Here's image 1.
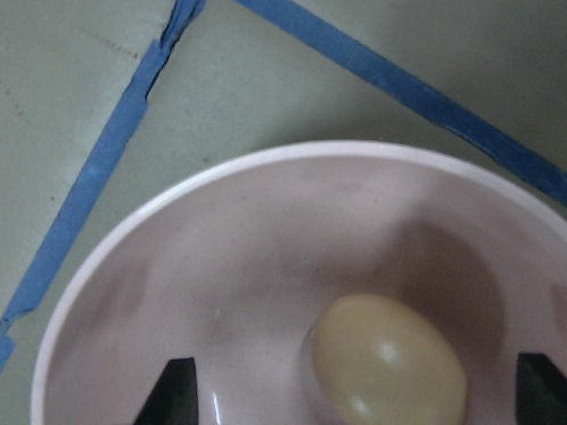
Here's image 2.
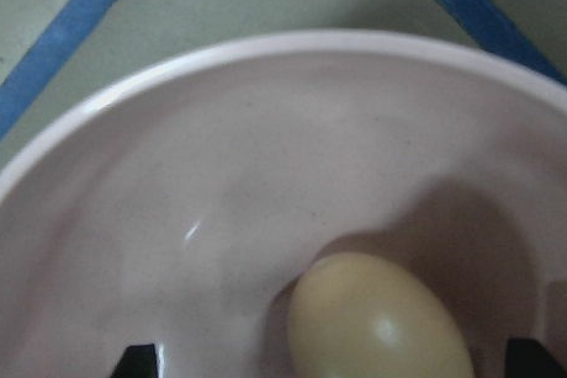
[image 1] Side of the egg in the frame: right.
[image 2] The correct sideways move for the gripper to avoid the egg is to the left.
